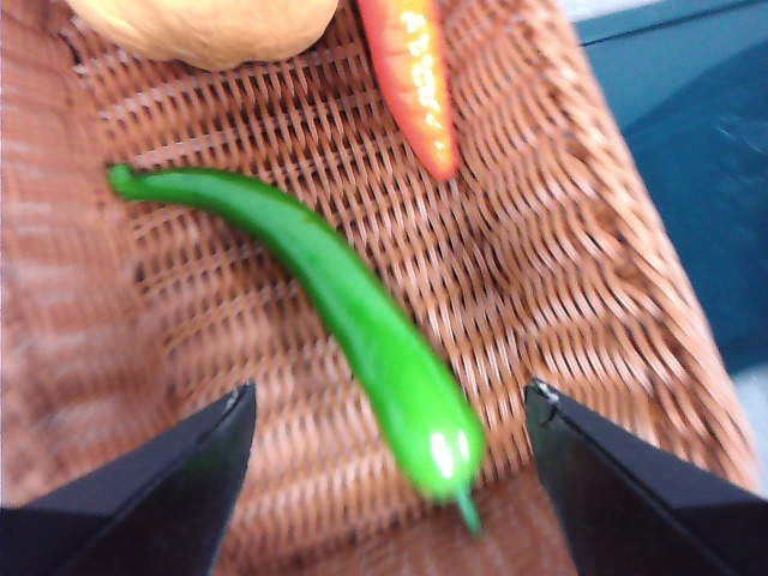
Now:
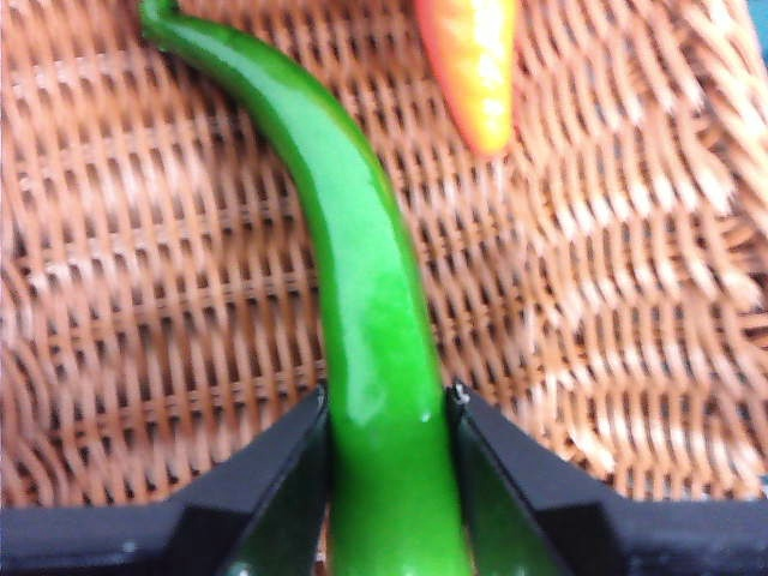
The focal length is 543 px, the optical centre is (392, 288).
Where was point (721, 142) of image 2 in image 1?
[581, 151]
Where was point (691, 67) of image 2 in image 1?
[557, 105]
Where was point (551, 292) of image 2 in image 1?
[500, 268]
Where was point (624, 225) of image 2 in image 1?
[535, 213]
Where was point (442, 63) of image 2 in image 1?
[402, 121]
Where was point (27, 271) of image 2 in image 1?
[145, 291]
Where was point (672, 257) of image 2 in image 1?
[567, 230]
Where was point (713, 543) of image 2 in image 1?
on the gripper
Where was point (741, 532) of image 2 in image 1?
on the gripper
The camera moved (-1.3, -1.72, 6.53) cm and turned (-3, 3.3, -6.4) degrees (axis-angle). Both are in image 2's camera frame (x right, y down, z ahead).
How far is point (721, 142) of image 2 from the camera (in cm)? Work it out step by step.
In image 1: (581, 151)
Lens distortion: small
With the camera's turn undone = (581, 151) rotated by (3, -3.3, 6.4) degrees = (564, 144)
Shift in x = 564 - 721 = -157 px
Pixels from centre = 564 - 392 = 172 px
Depth = (focal length * move right - pixels from centre * move ahead) / shift = (543 * (-1.3) - 172 * 6.53) / (-157) = (-705.9 - 1123.16) / (-157) = -1829.06 / (-157) = 11.7 cm
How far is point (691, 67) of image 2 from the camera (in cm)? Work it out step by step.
In image 1: (557, 105)
Lens distortion: small
With the camera's turn undone = (557, 105) rotated by (3, -3.3, 6.4) degrees = (547, 94)
Shift in x = 547 - 691 = -144 px
Pixels from centre = 547 - 392 = 155 px
Depth = (focal length * move right - pixels from centre * move ahead) / shift = (543 * (-1.3) - 155 * 6.53) / (-144) = (-705.9 - 1012.15) / (-144) = -1718.05 / (-144) = 11.9 cm
